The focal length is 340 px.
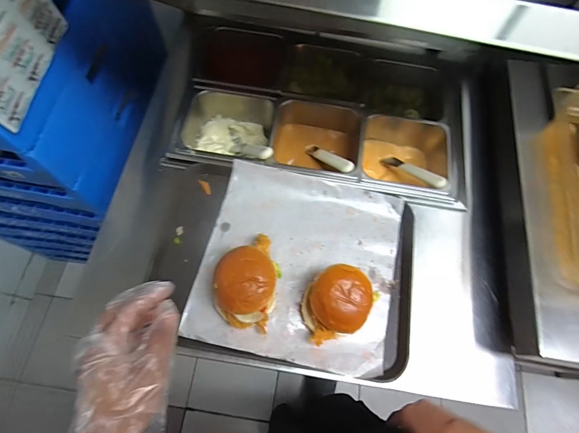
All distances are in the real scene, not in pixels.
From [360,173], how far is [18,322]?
1354 millimetres

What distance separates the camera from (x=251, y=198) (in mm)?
589

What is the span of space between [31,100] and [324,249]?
0.488 m

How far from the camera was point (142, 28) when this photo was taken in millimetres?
731

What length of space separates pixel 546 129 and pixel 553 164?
0.204ft

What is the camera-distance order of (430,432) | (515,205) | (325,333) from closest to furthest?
(430,432)
(325,333)
(515,205)

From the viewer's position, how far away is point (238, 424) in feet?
3.903

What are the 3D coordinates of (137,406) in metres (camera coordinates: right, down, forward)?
(-0.122, 0.153, 0.273)

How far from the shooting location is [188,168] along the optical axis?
597 millimetres

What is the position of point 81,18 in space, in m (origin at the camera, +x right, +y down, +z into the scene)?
(-0.348, -0.332, 0.566)

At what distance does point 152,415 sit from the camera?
28.0 centimetres

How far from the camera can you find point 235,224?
1.882ft

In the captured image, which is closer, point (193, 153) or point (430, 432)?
point (430, 432)

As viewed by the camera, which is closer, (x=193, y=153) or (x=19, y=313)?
(x=193, y=153)

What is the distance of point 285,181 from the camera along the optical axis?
0.596 meters

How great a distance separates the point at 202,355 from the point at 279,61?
0.587m

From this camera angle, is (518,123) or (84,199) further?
(84,199)

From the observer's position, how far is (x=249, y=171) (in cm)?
59.0

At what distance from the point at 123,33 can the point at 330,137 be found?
0.461m

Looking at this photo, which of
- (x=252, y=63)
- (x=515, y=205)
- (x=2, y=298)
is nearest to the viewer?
(x=515, y=205)

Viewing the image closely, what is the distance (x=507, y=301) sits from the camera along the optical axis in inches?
20.67

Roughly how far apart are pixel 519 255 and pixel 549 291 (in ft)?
0.204

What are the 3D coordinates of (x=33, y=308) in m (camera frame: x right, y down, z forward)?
(-0.956, 0.346, 1.266)
